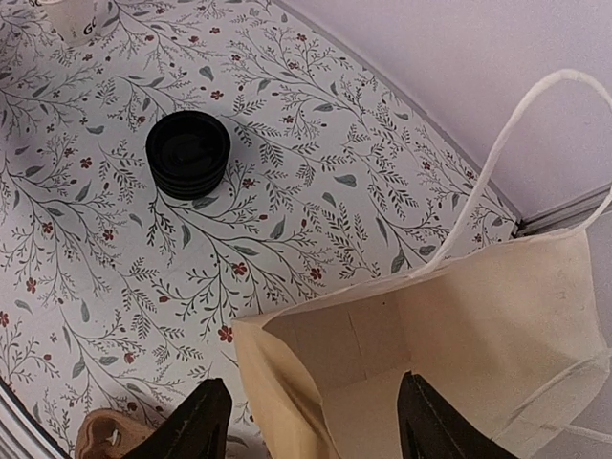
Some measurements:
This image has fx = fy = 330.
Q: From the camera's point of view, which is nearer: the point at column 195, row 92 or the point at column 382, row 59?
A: point at column 195, row 92
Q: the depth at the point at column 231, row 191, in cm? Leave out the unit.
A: 38.7
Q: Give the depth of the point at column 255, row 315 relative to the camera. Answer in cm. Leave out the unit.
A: 35.2
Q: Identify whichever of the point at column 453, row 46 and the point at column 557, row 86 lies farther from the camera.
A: point at column 453, row 46
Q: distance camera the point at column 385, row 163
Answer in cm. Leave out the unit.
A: 45.7
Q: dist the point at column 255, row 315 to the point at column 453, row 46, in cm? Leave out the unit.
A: 46.2
